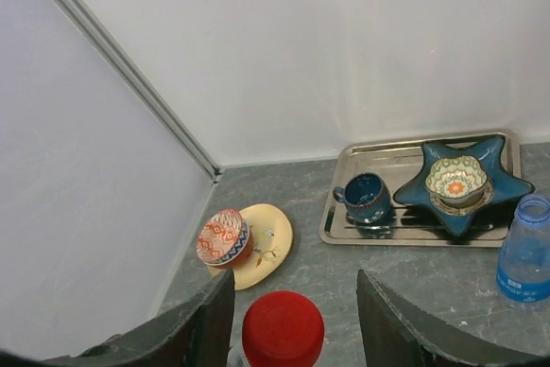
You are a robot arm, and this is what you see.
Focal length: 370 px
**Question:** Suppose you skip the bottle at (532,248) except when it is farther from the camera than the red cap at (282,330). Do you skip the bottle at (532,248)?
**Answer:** no

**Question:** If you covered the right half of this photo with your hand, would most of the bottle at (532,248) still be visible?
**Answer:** no

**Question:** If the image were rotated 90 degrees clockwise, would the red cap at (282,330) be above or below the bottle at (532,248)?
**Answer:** above

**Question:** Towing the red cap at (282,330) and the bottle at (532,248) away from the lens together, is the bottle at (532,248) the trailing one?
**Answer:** no

